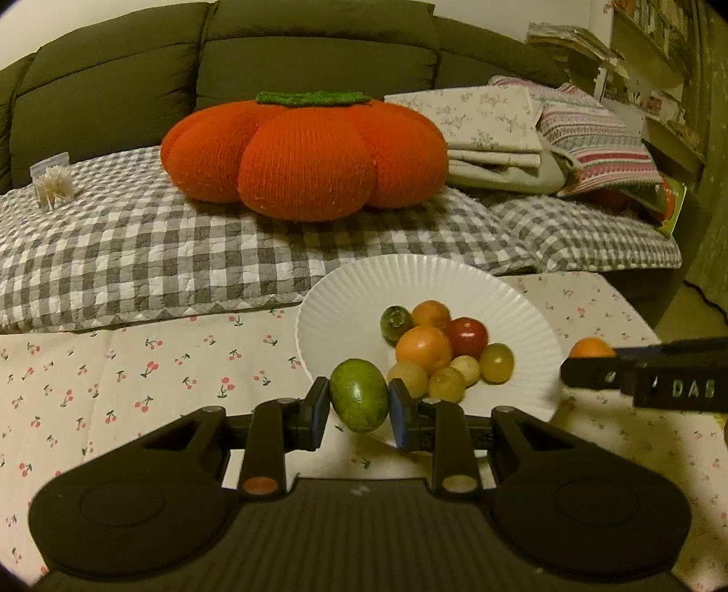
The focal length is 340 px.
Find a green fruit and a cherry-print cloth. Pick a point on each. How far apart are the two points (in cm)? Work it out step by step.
Green fruit: pixel (360, 397), depth ≈ 14.0 cm
Cherry-print cloth: pixel (79, 395), depth ≈ 20.4 cm
Gap across the image ≈ 23.6 cm
Depth gap = 20.4 - 14.0 = 6.4 cm
Straight-line distance = √(gap across the image² + depth gap²) = √(23.6² + 6.4²) = 24.5 cm
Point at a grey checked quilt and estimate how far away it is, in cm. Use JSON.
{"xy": [130, 251], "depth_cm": 27.0}
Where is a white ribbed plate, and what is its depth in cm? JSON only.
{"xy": [337, 325], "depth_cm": 26.6}
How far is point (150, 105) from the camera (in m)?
0.558
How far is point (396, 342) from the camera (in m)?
0.278
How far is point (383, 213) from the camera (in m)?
0.375
